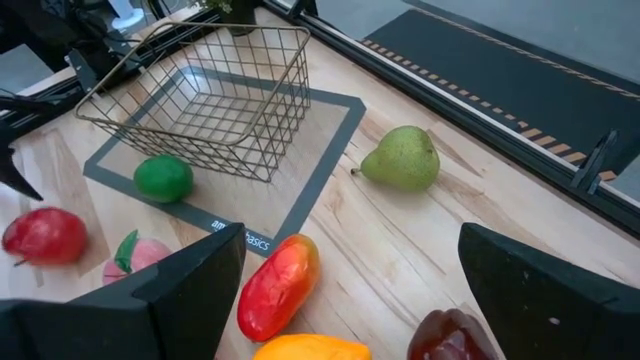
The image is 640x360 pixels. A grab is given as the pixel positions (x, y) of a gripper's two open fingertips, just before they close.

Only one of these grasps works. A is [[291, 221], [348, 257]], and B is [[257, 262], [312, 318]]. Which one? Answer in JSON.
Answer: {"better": "B", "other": "slips"}

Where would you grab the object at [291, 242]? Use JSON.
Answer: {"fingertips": [[255, 265], [315, 311]]}

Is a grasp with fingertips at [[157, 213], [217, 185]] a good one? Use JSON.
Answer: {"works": false, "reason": "misses"}

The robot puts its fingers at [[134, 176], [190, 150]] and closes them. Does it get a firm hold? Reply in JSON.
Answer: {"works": false, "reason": "slips"}

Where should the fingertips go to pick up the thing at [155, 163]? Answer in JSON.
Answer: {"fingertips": [[136, 193], [194, 168]]}

